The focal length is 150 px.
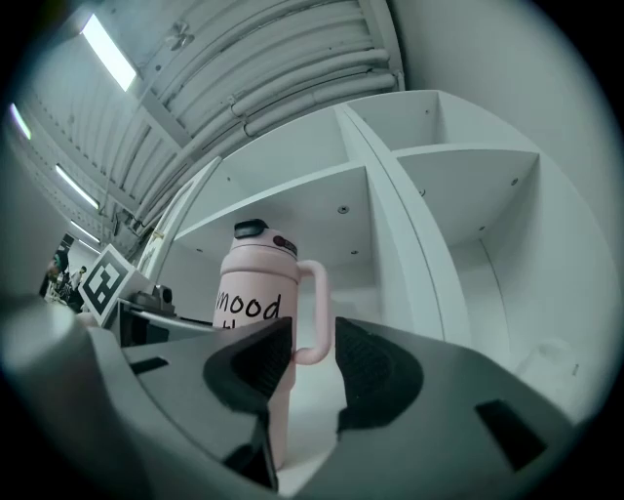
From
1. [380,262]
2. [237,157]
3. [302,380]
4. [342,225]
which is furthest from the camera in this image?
[237,157]

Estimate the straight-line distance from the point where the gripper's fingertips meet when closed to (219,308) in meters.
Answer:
0.078

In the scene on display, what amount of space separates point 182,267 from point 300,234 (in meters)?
0.270

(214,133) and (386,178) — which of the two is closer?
(386,178)

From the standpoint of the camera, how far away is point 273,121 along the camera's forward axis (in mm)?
742

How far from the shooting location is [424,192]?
0.149 metres

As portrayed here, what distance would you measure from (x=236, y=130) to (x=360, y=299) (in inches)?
48.95

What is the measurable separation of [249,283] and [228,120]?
113.1cm

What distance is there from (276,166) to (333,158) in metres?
0.182

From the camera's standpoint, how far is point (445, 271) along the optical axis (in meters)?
0.066

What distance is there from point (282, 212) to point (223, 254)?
19.4 centimetres

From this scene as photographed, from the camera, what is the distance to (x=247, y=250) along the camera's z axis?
13.8 centimetres

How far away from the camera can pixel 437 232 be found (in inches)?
3.03

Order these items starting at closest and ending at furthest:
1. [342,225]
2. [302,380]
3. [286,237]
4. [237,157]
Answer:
[286,237] → [342,225] → [302,380] → [237,157]

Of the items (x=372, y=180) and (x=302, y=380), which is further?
(x=302, y=380)

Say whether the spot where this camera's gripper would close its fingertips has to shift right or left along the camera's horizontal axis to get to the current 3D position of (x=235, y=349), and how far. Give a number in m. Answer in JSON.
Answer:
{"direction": "left", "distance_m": 0.029}

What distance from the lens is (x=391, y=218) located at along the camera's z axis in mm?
97

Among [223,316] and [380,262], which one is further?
[380,262]

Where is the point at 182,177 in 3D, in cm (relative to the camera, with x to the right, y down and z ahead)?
(-118.2, -64.6, 102.8)

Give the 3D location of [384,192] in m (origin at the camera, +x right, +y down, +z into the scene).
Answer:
(0.059, -0.044, 0.108)

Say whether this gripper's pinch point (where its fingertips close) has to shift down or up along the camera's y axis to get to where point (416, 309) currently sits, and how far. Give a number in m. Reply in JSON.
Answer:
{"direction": "up", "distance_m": 0.019}

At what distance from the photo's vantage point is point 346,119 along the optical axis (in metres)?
0.215

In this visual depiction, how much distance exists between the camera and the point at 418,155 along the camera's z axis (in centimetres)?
11.2

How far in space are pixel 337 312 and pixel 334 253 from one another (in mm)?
127

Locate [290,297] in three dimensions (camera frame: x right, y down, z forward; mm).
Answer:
(-20, 47, 134)

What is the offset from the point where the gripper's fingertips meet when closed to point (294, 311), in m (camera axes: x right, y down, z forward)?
(-0.009, 0.010, 0.034)

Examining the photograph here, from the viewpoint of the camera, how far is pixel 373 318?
0.263 m
